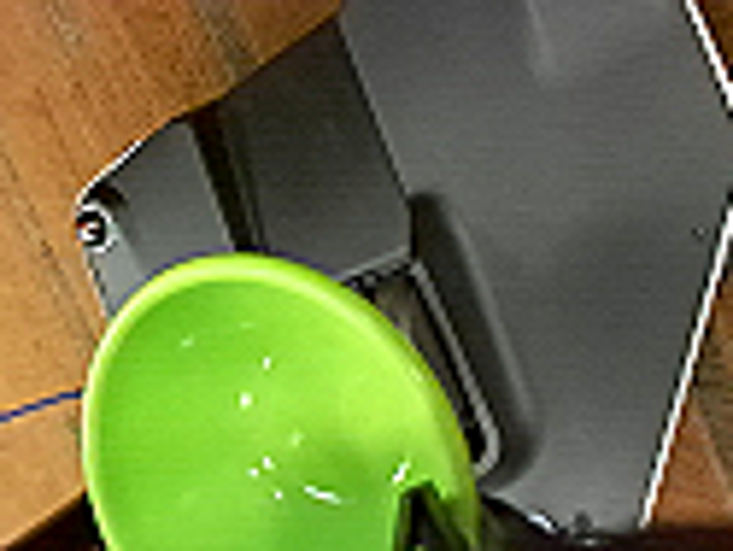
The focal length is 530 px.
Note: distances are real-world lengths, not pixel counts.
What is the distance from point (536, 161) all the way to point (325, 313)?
0.984ft

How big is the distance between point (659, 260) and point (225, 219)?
15.25 inches

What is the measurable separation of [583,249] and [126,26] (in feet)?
2.75

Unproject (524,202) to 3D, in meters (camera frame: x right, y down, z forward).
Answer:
(0.118, -0.055, 0.393)

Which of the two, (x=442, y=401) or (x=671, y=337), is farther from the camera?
(x=671, y=337)

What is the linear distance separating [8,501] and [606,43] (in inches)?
69.19

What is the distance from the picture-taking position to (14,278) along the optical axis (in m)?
1.20

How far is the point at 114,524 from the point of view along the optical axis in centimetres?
14.0

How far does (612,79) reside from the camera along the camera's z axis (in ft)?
1.17

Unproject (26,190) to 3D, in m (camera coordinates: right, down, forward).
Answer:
(-0.699, -0.176, 1.100)

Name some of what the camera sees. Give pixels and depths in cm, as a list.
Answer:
- yellow-green bowl (272, 413): 15.9 cm

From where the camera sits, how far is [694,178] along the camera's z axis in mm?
344

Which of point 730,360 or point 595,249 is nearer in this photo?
point 595,249

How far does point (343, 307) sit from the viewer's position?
129 mm

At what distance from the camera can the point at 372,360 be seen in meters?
0.14

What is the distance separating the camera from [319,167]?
509mm

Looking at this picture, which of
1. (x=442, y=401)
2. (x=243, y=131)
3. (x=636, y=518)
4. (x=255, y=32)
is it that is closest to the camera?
(x=442, y=401)

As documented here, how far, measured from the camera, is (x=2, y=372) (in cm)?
133.1
